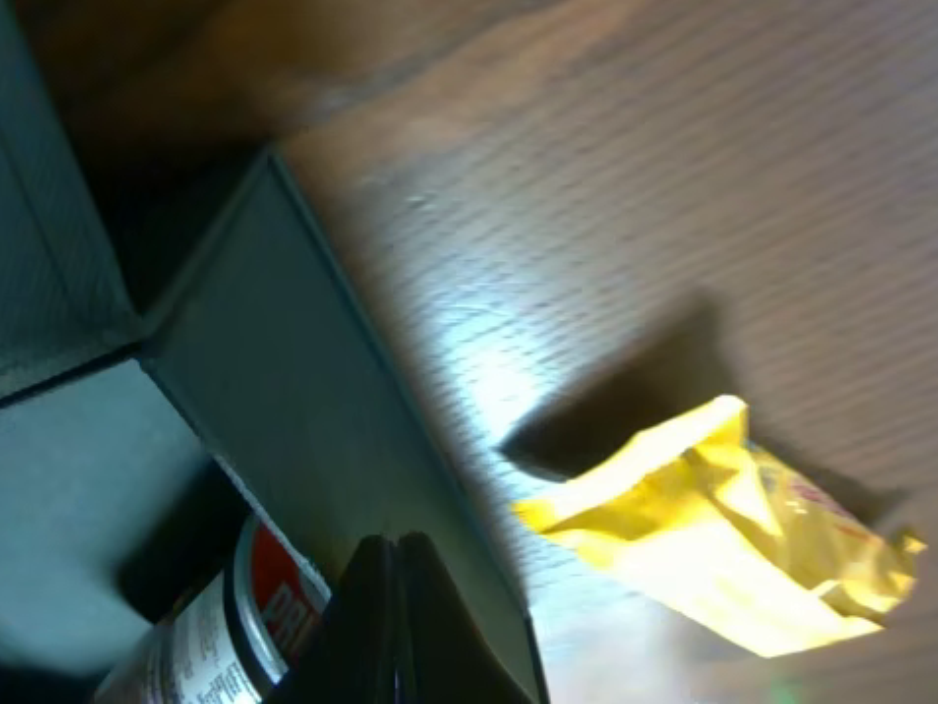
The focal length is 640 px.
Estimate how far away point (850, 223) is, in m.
0.147
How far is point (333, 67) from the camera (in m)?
0.129
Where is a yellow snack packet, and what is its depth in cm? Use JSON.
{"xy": [693, 516], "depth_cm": 15.8}
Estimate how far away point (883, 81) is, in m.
0.130
